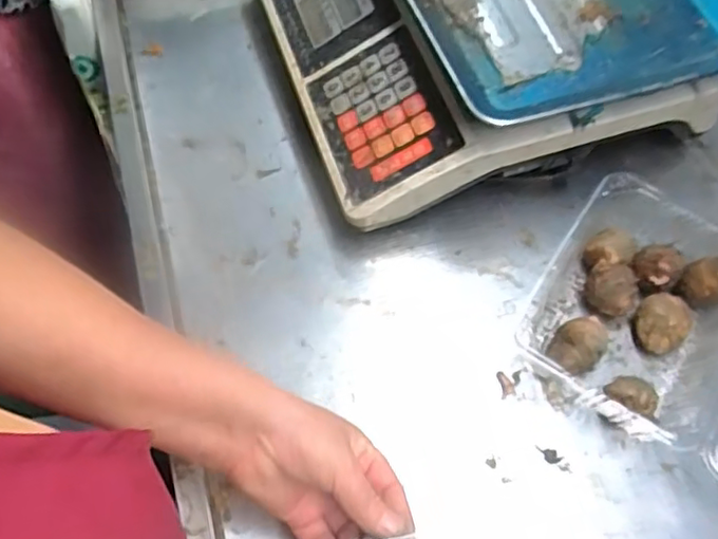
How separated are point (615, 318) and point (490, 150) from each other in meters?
0.16

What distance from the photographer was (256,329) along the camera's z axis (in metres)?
0.48

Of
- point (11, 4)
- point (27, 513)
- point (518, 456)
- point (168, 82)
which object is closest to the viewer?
point (27, 513)

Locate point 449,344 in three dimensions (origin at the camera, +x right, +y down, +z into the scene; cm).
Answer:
(6.5, 5.4, 47.9)

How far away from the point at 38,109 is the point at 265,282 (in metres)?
0.41

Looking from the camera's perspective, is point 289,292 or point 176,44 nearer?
point 289,292

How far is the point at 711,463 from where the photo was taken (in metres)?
0.40

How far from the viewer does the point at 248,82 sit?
58.3 cm

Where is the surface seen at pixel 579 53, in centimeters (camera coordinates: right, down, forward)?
(15.8, -15.5, 47.5)

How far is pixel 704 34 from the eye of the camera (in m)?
0.48

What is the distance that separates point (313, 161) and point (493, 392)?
23.5cm

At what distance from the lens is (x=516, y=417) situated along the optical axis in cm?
45.4

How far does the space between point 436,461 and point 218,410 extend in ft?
0.52

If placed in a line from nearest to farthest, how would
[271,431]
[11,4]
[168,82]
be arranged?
[271,431]
[168,82]
[11,4]

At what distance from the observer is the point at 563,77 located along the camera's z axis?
0.47 m

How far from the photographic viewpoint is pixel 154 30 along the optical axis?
2.136 feet

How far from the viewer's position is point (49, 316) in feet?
1.10

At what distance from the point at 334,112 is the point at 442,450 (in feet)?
0.87

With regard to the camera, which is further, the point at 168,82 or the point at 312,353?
the point at 168,82

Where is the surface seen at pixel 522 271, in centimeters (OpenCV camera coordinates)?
(12.5, 0.1, 50.7)

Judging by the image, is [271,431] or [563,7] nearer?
[271,431]

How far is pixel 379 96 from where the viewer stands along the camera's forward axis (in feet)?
1.65

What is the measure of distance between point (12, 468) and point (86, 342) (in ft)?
0.56
